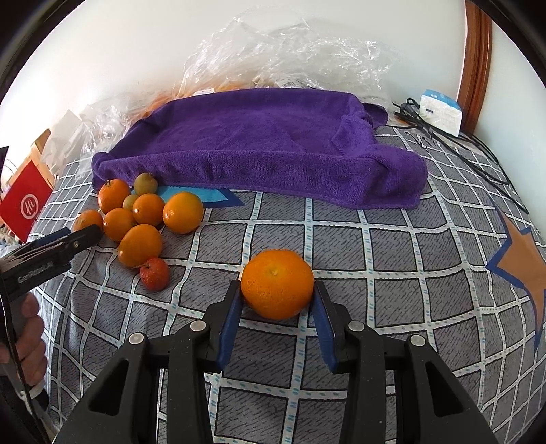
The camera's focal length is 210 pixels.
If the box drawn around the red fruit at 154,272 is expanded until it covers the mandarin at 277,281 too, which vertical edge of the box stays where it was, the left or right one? Left
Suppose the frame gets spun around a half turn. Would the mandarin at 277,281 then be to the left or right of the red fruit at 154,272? Left
